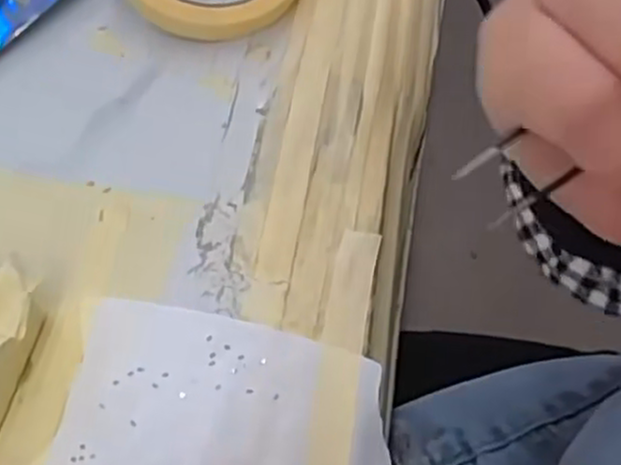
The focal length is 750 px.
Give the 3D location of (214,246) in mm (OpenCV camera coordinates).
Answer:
(-39, 6, 298)

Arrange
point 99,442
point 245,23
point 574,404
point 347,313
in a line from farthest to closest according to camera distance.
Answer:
point 574,404
point 245,23
point 347,313
point 99,442

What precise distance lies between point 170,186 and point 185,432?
106 mm

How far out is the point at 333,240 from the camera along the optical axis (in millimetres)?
299

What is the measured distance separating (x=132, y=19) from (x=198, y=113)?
0.071m

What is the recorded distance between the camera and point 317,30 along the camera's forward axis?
355 mm

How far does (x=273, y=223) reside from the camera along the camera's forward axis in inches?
11.95

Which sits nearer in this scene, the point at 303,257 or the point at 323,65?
the point at 303,257

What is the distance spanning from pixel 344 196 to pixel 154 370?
104 millimetres

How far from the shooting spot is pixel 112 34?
0.360m

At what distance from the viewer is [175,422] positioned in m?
0.259

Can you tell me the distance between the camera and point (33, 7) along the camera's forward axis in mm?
355

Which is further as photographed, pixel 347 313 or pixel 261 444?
pixel 347 313

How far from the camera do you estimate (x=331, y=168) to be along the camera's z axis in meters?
0.318

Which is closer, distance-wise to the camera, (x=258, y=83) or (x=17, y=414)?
(x=17, y=414)

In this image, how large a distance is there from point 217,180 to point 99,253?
2.31 inches

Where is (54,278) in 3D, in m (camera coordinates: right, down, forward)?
(-0.101, 0.018, 0.286)

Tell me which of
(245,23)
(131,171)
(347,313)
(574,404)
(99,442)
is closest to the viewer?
(99,442)

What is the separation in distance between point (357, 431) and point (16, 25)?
0.250m

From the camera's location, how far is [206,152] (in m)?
0.323

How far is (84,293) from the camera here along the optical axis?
0.284 m

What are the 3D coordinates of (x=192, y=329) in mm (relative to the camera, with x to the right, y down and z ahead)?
(-44, 36, 277)

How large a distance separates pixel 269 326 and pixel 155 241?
0.060m
